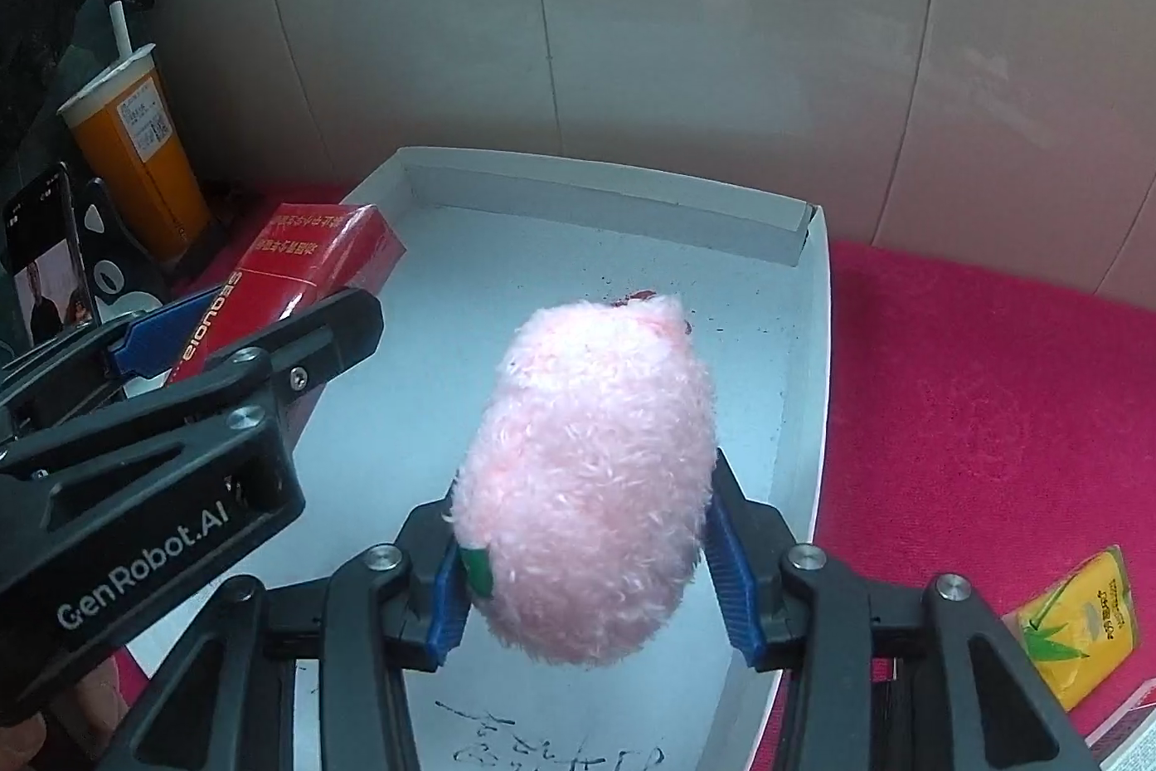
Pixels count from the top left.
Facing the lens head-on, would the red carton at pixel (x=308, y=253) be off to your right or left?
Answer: right
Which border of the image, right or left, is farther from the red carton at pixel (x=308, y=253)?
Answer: right
